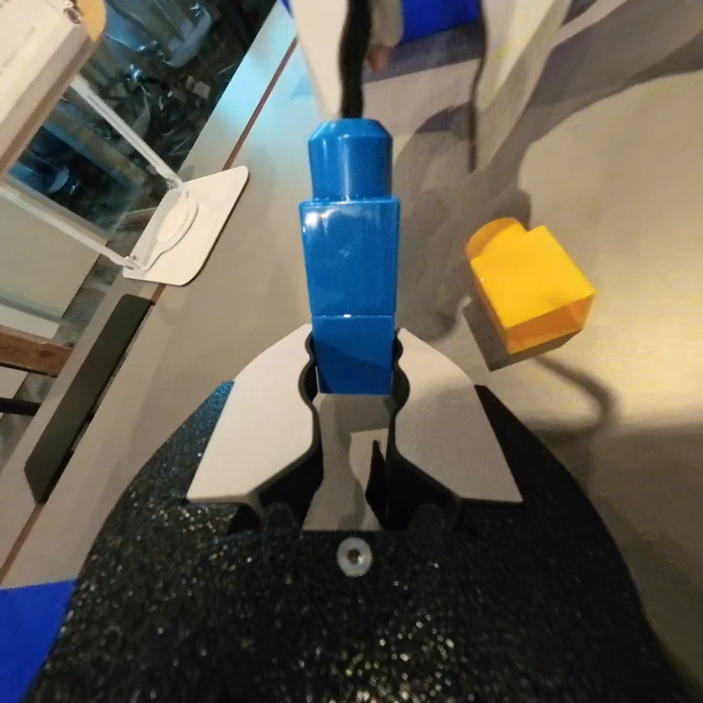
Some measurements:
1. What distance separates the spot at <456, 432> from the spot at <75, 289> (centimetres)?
400.1cm
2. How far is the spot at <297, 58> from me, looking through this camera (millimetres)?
413mm
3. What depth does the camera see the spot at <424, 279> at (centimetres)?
18.0cm
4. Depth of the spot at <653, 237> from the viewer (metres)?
0.129m
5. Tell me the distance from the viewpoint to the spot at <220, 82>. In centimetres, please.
267.5cm
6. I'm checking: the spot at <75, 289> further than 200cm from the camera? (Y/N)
Y
